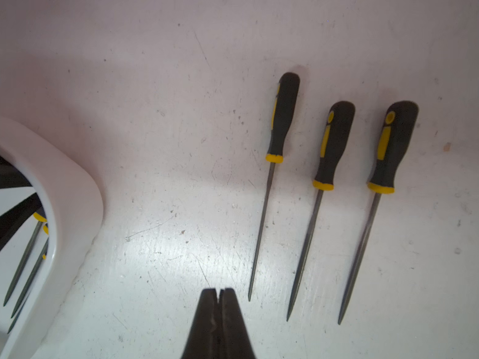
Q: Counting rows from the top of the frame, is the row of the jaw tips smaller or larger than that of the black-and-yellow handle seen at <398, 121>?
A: The row number is larger for the jaw tips.
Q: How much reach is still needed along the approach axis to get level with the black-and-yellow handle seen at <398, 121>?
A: Around 3.3 in forward.
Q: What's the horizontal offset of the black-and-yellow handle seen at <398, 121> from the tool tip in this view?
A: Probably 4.8 in right.
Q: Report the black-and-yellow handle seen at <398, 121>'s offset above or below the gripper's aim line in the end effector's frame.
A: Move 2.4 in up.
